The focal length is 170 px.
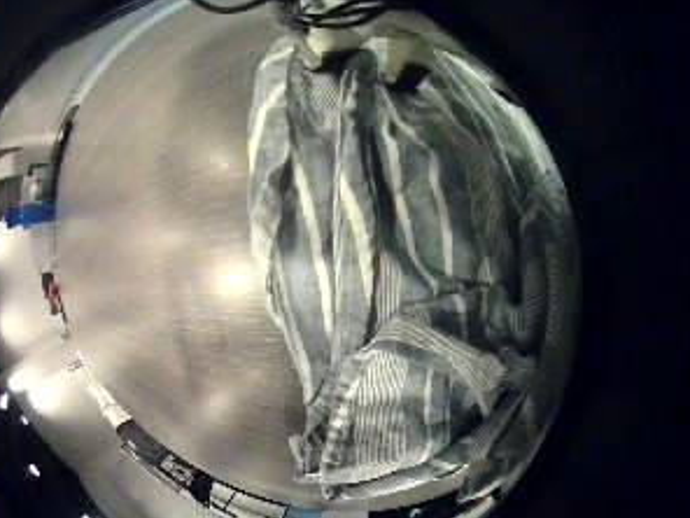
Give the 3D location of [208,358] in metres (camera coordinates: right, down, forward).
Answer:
(-0.069, 0.053, 0.063)

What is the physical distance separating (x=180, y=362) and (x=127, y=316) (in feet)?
0.234

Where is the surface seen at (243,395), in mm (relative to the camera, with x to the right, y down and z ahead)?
(-49, 75, 66)

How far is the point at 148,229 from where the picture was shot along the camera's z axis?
5.6 cm

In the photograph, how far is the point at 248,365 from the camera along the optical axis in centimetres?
6.4

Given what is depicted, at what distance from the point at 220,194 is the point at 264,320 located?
2.25 inches

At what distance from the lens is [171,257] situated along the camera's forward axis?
0.058 meters

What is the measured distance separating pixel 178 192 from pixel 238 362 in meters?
0.093

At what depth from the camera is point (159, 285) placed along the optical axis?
5.8 cm

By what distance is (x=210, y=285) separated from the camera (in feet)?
0.199

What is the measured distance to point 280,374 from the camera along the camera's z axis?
0.065m

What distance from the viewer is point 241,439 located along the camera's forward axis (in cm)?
6.9

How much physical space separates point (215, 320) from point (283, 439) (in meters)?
0.090

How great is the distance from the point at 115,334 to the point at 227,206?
0.648ft

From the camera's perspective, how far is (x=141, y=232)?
55mm

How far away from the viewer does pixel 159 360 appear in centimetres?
6.2

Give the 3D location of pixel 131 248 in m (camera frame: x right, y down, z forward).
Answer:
(-0.130, -0.015, 0.055)

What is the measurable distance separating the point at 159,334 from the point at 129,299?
43 millimetres
